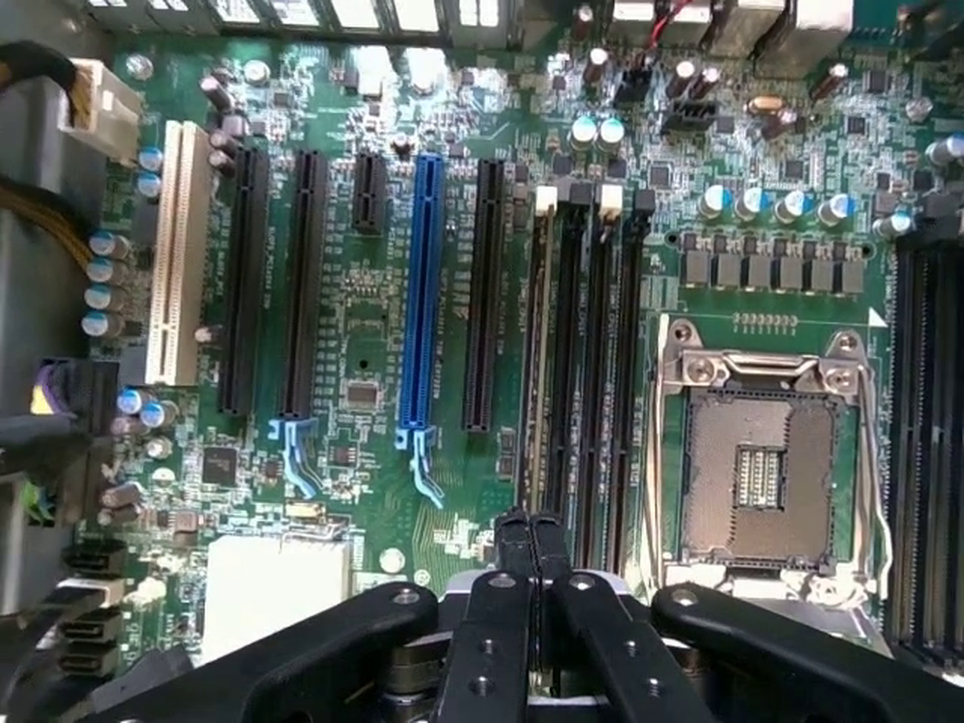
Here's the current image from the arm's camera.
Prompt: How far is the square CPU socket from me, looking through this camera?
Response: Roughly 19.6 cm.

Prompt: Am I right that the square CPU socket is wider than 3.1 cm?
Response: yes

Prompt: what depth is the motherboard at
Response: 20.2 cm, roughly.

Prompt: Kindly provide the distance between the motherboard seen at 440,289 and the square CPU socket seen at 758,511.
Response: 12.9 cm

